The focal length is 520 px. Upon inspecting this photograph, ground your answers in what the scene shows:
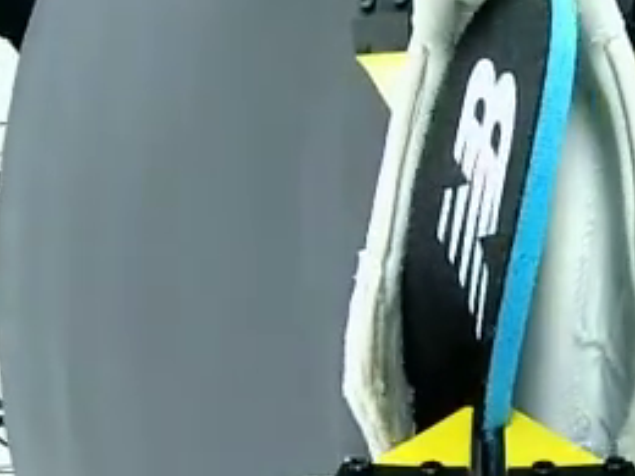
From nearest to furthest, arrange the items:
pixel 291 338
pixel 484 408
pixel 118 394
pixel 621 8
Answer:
1. pixel 484 408
2. pixel 621 8
3. pixel 291 338
4. pixel 118 394

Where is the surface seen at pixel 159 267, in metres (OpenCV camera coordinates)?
(-0.092, 0.017, 0.288)

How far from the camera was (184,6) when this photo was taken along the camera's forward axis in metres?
0.303

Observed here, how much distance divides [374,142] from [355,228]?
0.039 metres

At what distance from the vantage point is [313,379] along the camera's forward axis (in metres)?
0.234

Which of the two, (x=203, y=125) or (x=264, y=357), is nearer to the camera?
(x=264, y=357)

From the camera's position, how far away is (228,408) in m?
0.258

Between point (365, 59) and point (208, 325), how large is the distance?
0.535 ft

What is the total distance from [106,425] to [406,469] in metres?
0.291

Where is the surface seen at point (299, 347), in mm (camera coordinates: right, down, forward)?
(-10, 51, 238)

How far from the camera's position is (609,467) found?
7.3 centimetres

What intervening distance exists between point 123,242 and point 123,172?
4.3 centimetres

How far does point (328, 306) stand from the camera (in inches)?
9.11

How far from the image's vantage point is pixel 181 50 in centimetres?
29.7

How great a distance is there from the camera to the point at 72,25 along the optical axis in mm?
378

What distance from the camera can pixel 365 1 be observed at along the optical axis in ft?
0.523

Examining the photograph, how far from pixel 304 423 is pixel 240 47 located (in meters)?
0.197

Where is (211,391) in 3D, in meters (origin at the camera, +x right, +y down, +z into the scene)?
(-0.061, 0.080, 0.264)

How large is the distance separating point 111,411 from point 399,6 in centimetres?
29.3

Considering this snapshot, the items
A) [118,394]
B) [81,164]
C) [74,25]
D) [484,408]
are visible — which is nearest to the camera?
[484,408]

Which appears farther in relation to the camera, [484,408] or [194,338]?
[194,338]

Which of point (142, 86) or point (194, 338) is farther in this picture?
point (142, 86)

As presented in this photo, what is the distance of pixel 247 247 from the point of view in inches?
10.09
